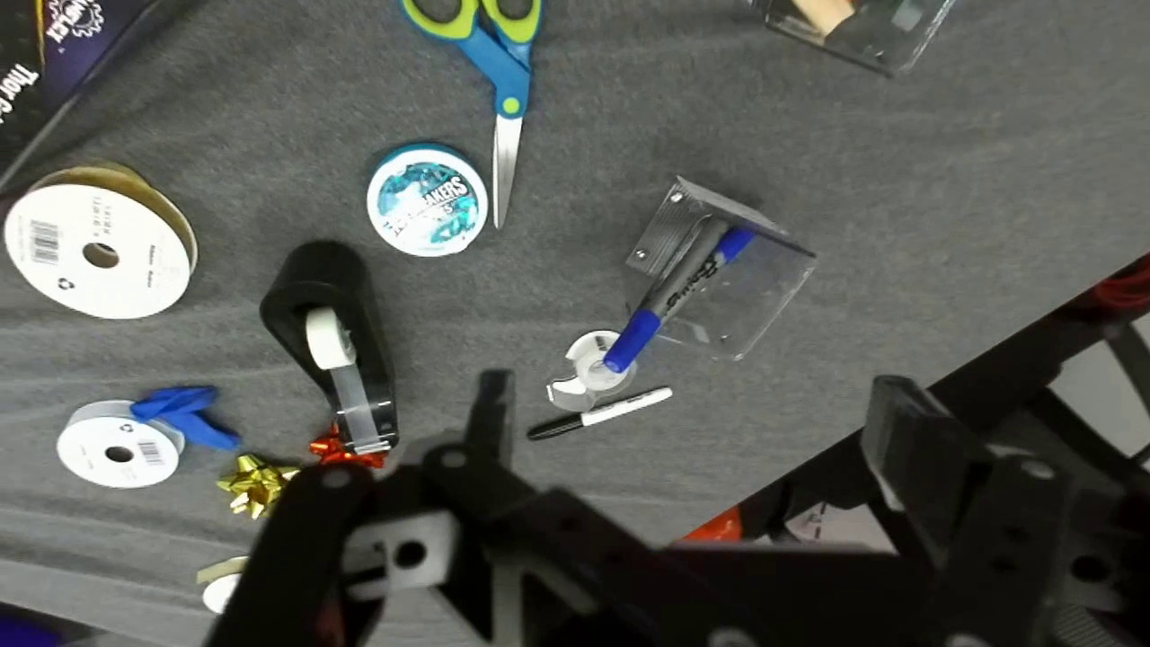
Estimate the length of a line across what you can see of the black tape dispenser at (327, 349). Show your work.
Real size ≈ 15.8 cm
Endpoints: (302, 246), (353, 451)
Size in the image = √((353 − 302)² + (451 − 246)²) = 211 px
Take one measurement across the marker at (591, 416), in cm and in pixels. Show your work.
Real size ≈ 14.1 cm
Endpoints: (526, 437), (671, 392)
Size in the image = √((671 − 526)² + (437 − 392)²) = 152 px
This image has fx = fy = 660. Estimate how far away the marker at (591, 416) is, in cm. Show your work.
Distance from the camera = focal length × real size / size in the image = 660 × 14.1 / 152 = 61.2 cm
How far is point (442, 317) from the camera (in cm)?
51.5
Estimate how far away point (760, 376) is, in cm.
62.3
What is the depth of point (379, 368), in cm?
48.1
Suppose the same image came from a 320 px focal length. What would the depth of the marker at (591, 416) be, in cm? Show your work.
Distance from the camera = focal length × real size / size in the image = 320 × 14.1 / 152 = 29.7 cm
